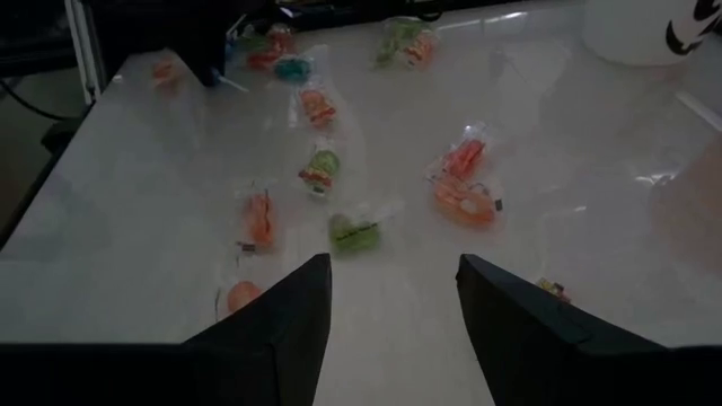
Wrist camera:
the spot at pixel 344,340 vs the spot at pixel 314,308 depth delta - 5.6 inches.
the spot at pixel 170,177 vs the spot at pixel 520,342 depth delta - 10.2 inches.
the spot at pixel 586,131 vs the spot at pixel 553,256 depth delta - 3.2 inches.
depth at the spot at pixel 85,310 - 9.8 inches.
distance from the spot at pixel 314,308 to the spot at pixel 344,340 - 6.1 inches.
